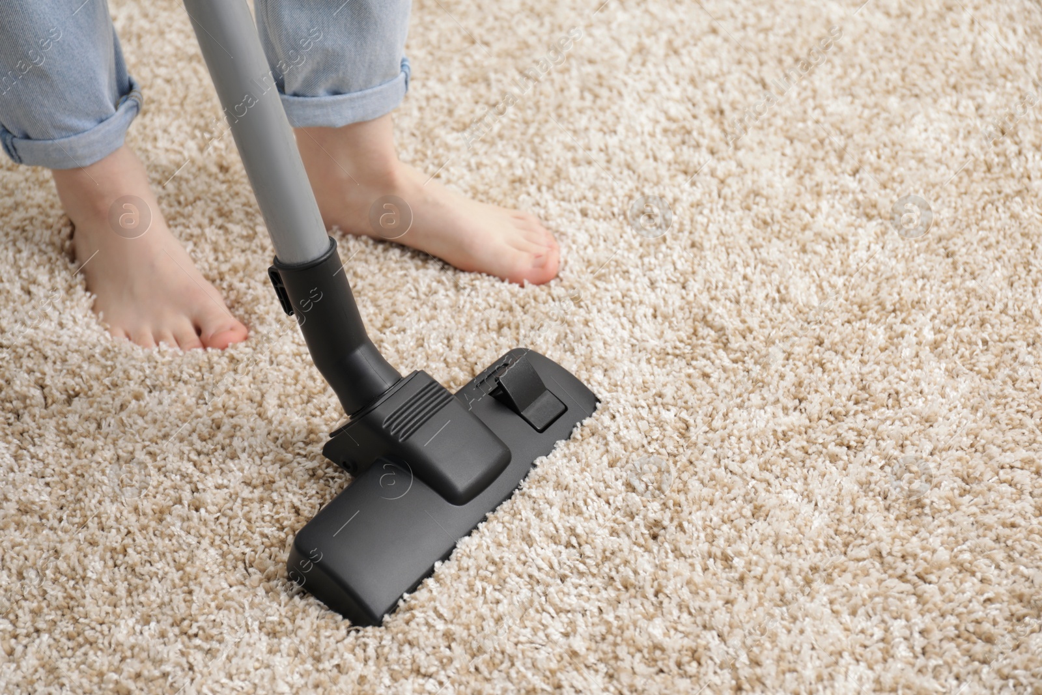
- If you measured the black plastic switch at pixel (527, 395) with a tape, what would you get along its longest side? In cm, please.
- Approximately 5.4 cm.
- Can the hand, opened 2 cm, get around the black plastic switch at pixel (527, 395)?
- No.
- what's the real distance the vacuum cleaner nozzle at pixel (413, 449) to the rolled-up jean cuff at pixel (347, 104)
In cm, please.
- Approximately 29.7 cm.
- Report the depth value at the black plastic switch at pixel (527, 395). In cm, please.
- Approximately 80.4 cm.
